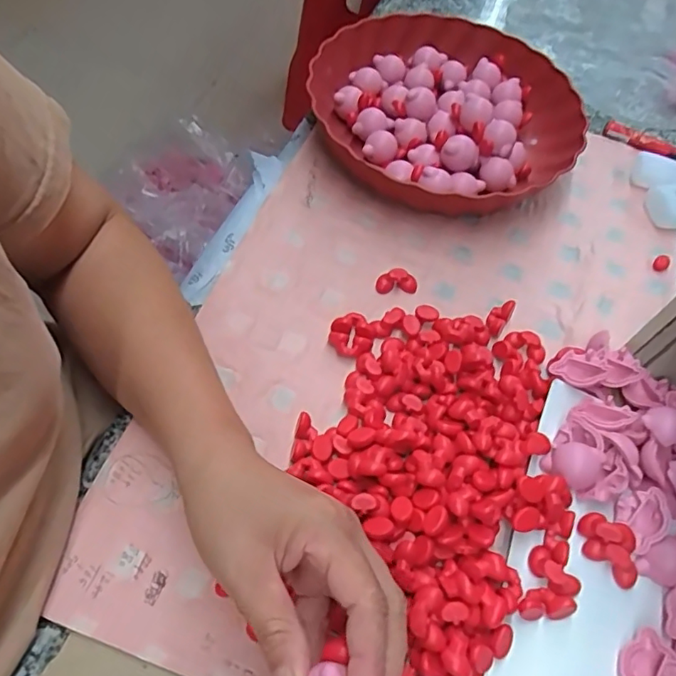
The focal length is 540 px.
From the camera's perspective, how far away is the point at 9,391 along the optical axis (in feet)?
0.772

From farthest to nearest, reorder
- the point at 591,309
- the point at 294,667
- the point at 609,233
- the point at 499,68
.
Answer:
the point at 499,68
the point at 609,233
the point at 591,309
the point at 294,667

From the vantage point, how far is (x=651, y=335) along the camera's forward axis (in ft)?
1.157

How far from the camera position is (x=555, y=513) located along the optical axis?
0.312m

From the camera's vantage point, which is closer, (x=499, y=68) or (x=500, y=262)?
(x=500, y=262)

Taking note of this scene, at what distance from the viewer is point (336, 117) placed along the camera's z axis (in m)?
0.517

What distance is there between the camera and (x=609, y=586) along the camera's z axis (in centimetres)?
30.7

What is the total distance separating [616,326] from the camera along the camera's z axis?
0.417 m

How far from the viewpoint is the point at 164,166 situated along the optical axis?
4.171ft

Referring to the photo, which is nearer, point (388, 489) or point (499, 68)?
point (388, 489)

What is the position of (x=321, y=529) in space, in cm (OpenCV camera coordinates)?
(-0.7, 8.4, 23.4)

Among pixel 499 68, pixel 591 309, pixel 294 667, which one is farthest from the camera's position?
pixel 499 68

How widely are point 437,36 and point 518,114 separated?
0.118 meters

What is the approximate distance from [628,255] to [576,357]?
151mm

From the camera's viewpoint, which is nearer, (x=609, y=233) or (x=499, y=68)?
(x=609, y=233)

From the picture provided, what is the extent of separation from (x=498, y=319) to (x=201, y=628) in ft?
0.931

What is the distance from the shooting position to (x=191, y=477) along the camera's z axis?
0.271 metres

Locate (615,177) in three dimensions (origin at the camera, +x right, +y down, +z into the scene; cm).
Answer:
(26.3, -15.2, 51.2)

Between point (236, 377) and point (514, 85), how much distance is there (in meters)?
0.400

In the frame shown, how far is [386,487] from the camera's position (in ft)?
1.054

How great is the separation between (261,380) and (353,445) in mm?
82

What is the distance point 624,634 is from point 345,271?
0.298 meters

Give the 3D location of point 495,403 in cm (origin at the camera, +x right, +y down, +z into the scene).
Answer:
(10.7, 4.4, 36.3)
